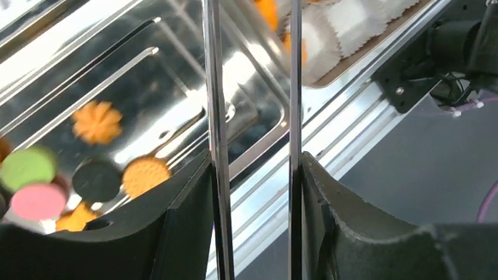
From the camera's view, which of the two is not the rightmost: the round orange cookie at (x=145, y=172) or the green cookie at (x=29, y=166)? the green cookie
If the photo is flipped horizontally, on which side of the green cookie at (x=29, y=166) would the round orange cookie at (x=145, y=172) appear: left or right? left
